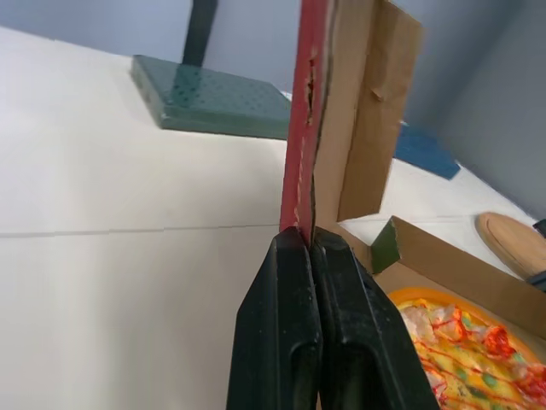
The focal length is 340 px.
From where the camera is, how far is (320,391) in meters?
0.063

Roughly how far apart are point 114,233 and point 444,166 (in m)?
0.617

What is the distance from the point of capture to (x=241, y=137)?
1.512 ft

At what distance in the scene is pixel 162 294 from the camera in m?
0.214

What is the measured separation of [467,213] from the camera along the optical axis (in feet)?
1.866

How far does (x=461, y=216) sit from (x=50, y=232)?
56.2 cm

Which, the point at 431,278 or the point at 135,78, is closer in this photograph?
the point at 431,278

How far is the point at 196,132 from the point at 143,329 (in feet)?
0.928

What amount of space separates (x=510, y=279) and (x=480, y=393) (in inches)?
6.04

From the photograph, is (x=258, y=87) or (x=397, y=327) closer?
(x=397, y=327)

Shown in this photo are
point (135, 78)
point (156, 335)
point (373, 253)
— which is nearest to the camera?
point (156, 335)

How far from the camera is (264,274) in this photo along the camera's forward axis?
72 mm

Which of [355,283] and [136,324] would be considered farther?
[136,324]

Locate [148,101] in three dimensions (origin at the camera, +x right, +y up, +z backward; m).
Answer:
(-0.156, 0.128, -0.416)

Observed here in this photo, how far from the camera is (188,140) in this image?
1.300 feet

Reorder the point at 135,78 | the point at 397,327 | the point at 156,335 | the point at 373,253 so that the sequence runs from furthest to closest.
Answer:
the point at 135,78
the point at 373,253
the point at 156,335
the point at 397,327

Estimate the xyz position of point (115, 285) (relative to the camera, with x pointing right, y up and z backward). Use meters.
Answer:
(-0.098, -0.050, -0.205)

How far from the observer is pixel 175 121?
39.4 centimetres

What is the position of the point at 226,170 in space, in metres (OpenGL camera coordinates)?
(-0.053, 0.038, -0.375)

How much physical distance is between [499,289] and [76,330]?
0.370m

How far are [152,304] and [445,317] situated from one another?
225mm

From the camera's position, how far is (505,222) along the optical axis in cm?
56.5

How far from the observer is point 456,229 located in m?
0.502
